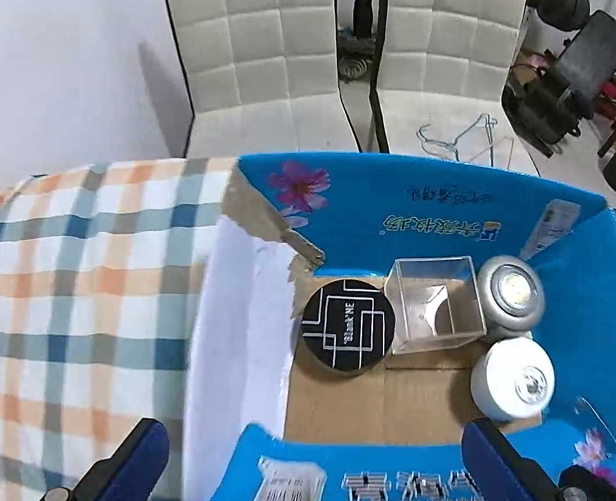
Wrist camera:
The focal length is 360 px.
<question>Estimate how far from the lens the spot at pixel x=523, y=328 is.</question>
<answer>24 cm</answer>
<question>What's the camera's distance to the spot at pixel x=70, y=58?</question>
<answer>55 cm</answer>
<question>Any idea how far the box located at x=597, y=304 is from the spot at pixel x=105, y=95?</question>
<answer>98 cm</answer>
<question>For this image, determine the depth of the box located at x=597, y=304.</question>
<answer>23 cm</answer>
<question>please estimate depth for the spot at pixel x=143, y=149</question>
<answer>94 cm</answer>
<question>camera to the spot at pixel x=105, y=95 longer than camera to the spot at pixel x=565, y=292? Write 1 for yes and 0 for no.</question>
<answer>1</answer>
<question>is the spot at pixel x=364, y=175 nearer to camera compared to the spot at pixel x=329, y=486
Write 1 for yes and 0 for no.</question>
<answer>0</answer>
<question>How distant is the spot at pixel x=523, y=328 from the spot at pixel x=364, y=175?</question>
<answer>17 cm</answer>
